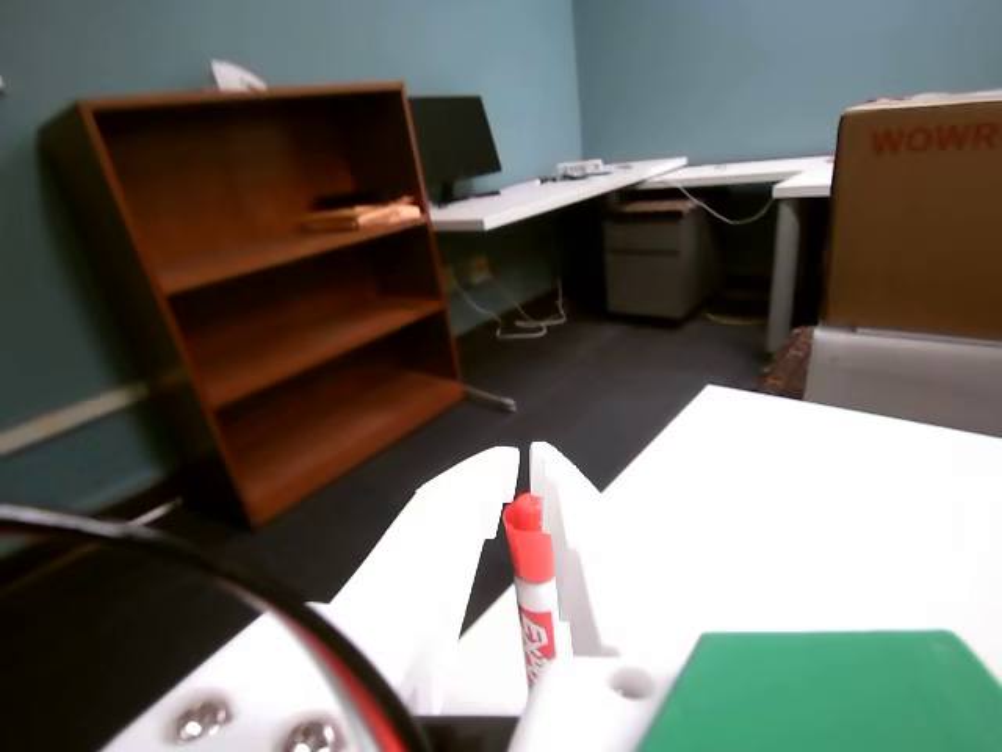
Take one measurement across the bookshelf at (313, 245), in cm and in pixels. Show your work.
Physical size ≈ 87.8 cm
Opposite edges: (123, 335), (427, 193)
Size in the image = √((427 - 123)² + (335 - 193)²) = 336 px
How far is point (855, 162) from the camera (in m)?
0.62
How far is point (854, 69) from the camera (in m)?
1.82
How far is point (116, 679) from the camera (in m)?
1.01
